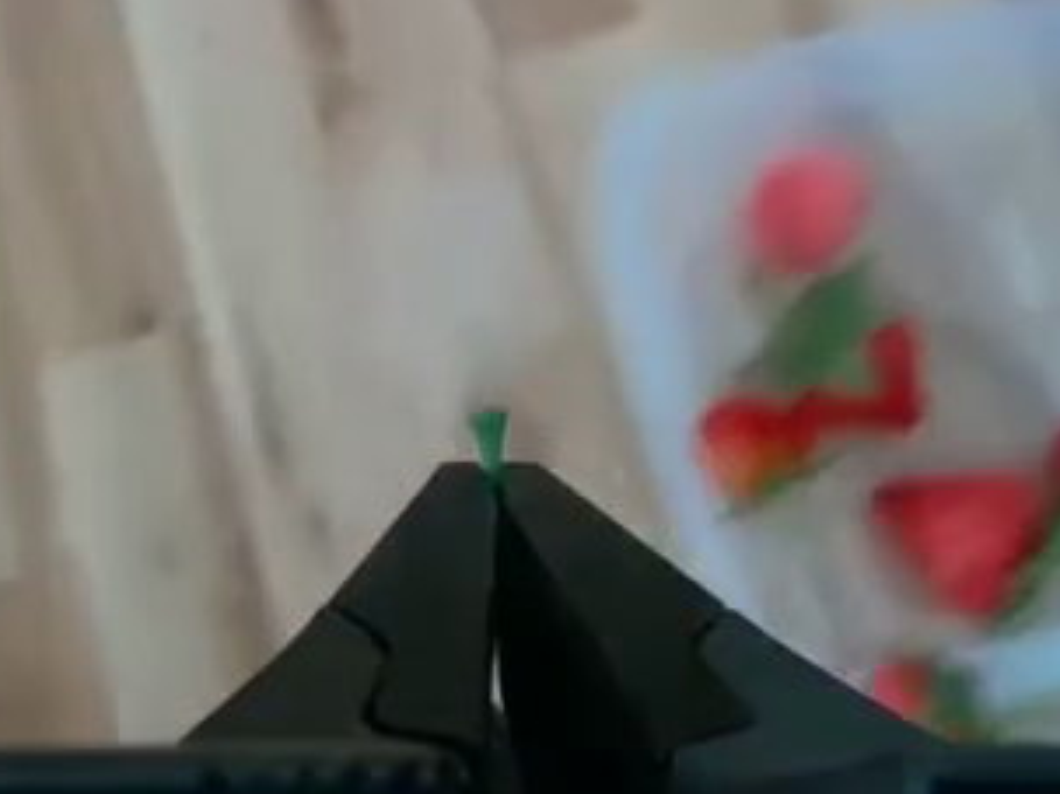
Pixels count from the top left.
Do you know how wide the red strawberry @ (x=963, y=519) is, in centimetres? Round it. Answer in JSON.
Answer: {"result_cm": 3}
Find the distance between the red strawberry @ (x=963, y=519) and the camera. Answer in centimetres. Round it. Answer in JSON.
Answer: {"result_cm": 25}
